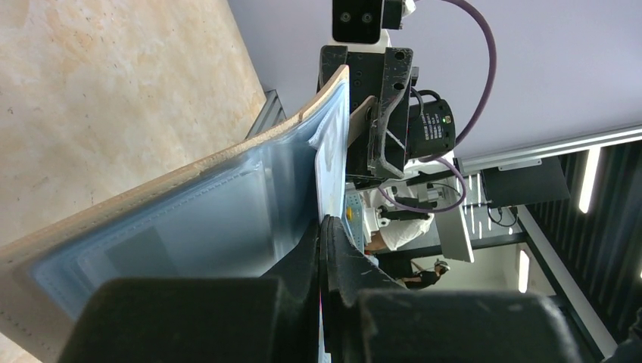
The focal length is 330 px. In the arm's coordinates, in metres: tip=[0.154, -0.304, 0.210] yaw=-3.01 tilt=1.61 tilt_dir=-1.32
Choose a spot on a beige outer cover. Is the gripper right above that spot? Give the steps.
Beige outer cover: at (36, 324)
Going straight down, the gripper lands at: (8, 294)
Error right in the image ≈ -0.053 m (measured parallel to the ground, though from here the point appears right of the landing spot)
Error up in the image ≈ -0.060 m
Image right, in the arm's axes = (cos(yaw), sin(yaw)) = (cos(-3.01), sin(-3.01)) = (-0.991, -0.131)
Image up, in the arm's axes = (-sin(yaw), cos(yaw)) = (0.131, -0.991)
Move = error right × image right + error up × image up = -0.053 × (-0.991, -0.131) + (-0.060) × (0.131, -0.991) = (0.045, 0.066) m
Goal = tip + move = (0.154, -0.304) + (0.045, 0.066) = (0.199, -0.238) m
Distance to move = √(0.045² + 0.066²) = 0.080 m
Lined up (within 0.02 m)? 0.080 ≥ 0.02, so no
